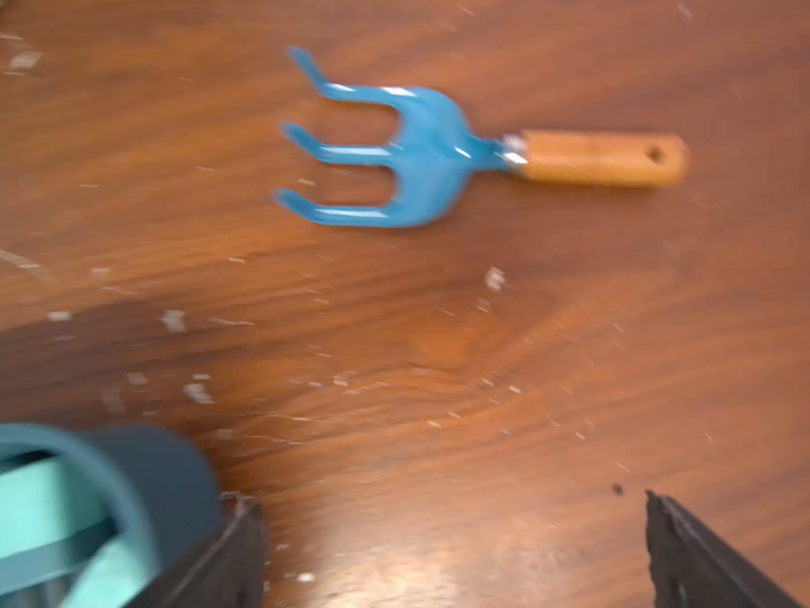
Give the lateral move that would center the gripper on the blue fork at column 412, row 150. It comes to 16 mm left.
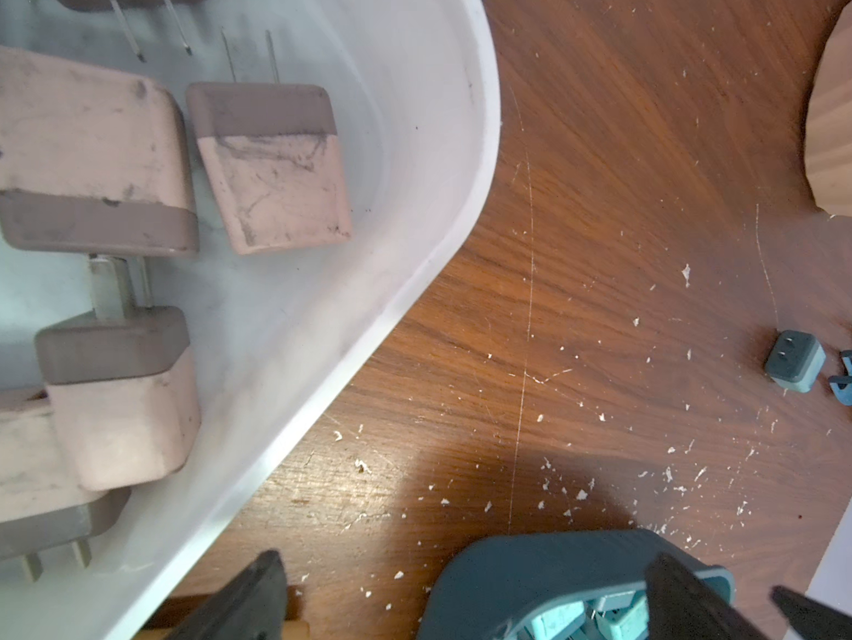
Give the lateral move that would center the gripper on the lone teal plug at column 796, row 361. It comes to 294 mm right.
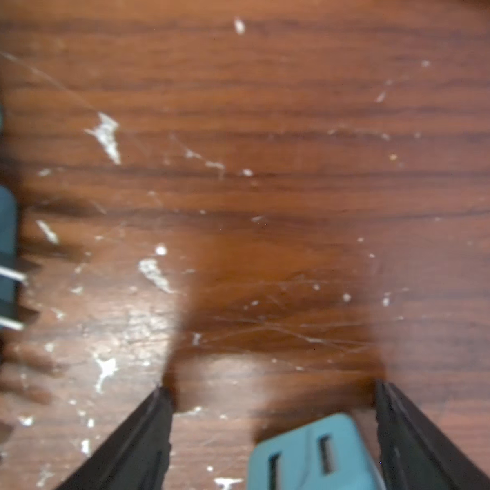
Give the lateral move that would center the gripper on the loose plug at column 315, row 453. It comes to 17 mm right.
